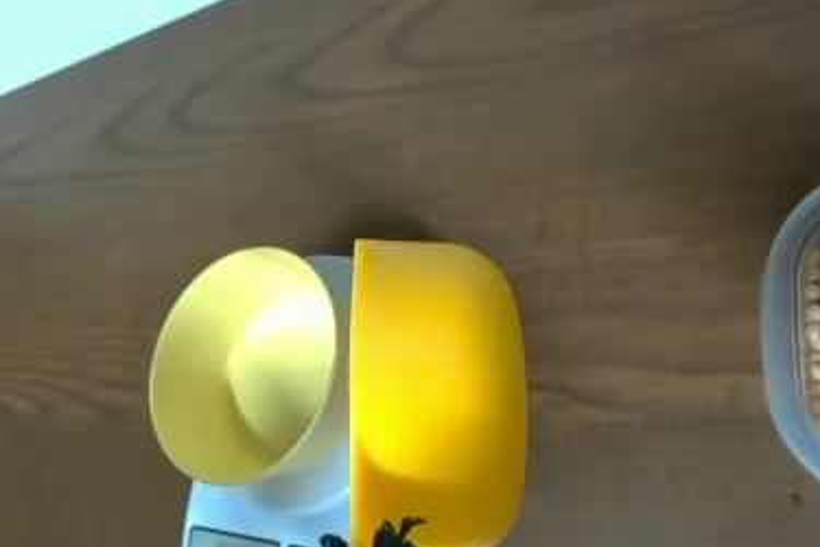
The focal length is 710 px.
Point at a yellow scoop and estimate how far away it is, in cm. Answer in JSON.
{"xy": [434, 316], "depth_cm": 11.4}
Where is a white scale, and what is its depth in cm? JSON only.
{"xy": [259, 524], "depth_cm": 38.8}
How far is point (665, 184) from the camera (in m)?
0.338
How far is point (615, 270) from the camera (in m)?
0.340
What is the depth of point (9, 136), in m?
0.723
